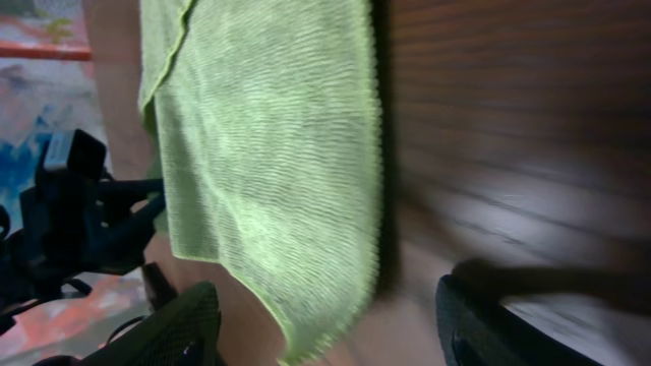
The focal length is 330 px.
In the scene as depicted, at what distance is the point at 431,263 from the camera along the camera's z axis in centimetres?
9.8

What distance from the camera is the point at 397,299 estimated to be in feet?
0.369

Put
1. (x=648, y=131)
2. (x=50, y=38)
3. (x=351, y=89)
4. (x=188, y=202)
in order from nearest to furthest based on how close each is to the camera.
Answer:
(x=648, y=131) → (x=351, y=89) → (x=188, y=202) → (x=50, y=38)

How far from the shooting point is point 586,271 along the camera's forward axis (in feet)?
0.222

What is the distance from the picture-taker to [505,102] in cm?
7.4

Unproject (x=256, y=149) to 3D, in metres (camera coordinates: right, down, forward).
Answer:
(-0.033, -0.016, 0.166)

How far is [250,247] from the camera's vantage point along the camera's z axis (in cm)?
19.4

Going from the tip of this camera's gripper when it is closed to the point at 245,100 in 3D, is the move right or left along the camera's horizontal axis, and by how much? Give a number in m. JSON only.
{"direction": "left", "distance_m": 0.038}

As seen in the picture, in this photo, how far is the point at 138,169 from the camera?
0.469m

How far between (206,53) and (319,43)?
0.344ft

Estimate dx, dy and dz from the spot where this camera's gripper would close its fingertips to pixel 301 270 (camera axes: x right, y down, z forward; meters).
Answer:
(-0.009, 0.006, 0.058)

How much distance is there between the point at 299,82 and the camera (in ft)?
0.418

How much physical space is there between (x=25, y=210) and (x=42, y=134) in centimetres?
83.0

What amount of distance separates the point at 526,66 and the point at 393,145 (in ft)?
0.134

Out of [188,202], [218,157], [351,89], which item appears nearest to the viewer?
[351,89]

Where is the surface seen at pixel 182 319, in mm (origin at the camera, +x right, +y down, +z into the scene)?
(-31, 30, 72)

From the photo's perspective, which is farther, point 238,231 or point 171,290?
point 171,290

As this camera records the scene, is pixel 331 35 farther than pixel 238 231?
No

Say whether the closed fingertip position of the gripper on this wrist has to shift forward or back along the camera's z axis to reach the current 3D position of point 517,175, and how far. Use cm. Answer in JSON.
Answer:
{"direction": "back", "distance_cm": 2.0}

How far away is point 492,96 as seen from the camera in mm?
76

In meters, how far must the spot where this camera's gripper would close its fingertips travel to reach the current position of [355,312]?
0.029

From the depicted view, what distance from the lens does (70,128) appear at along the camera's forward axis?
36.19 inches

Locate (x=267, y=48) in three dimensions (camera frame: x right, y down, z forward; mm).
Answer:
(-24, -57, 141)

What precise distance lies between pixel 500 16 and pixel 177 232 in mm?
256

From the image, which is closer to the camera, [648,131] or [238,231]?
[648,131]

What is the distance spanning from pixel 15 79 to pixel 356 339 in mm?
1105
